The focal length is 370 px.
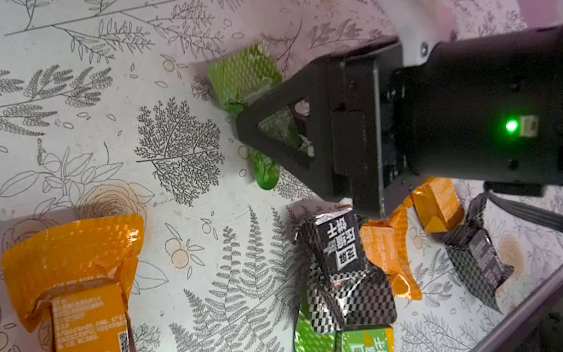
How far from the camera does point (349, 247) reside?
0.780 feet

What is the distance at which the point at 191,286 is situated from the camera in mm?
197

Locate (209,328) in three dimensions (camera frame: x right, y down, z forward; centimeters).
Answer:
(-4.1, 7.9, 19.9)

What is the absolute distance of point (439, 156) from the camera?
0.562ft

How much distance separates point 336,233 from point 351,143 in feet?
0.26

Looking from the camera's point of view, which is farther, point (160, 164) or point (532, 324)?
point (532, 324)

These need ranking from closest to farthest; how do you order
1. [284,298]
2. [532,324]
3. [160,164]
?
1. [160,164]
2. [284,298]
3. [532,324]

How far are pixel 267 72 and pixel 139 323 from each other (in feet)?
0.52

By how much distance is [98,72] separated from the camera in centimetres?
19.0

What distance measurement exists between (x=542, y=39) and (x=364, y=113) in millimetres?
62

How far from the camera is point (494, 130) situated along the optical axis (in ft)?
0.51

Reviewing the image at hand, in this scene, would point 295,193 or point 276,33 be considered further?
point 276,33

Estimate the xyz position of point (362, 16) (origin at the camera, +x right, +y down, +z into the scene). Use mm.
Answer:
(64, -127, 341)

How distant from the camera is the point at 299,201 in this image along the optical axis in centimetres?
25.8

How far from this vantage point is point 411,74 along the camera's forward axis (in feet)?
0.58

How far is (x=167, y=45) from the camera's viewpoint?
8.69 inches

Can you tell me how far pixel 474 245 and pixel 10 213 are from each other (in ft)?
1.08
